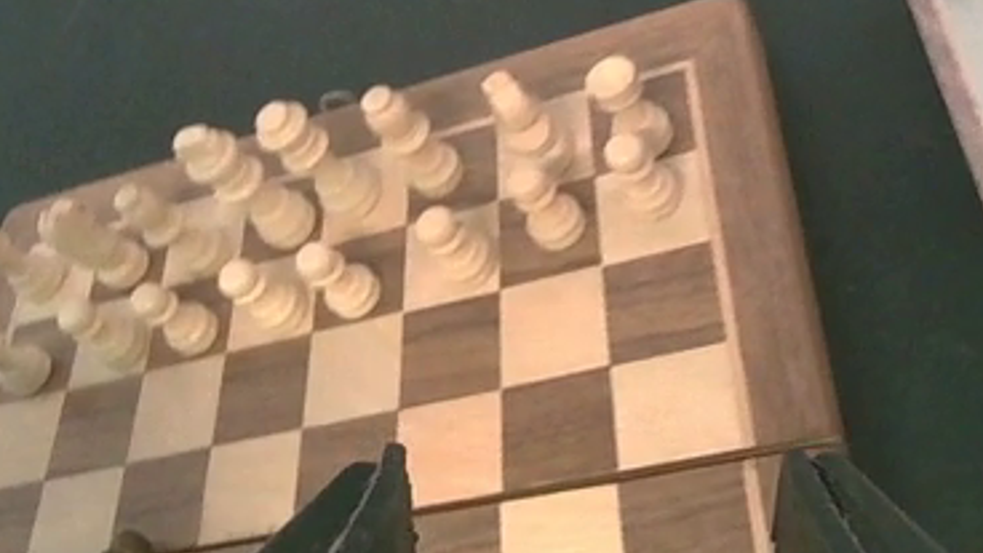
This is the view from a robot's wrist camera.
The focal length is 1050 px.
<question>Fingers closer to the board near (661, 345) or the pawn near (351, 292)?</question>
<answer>the board</answer>
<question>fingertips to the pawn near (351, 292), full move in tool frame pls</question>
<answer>left by 6.7 cm / down by 9.7 cm / forward by 18.1 cm</answer>
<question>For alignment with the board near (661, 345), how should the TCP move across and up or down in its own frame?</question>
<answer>right by 1.9 cm / down by 8.9 cm</answer>
